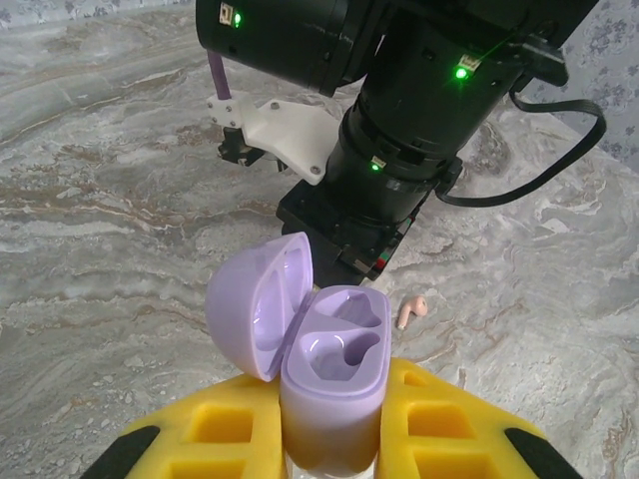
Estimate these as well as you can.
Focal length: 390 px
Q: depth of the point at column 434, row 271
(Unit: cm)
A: Depth: 33.9 centimetres.
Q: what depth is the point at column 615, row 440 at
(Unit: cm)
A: 28.9 centimetres from the camera.
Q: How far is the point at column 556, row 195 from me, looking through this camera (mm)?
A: Maybe 456 millimetres.
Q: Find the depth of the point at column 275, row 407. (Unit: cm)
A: 6.8 centimetres from the camera.
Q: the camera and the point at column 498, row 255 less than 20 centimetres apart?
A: No.
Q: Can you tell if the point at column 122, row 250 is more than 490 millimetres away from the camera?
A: No.
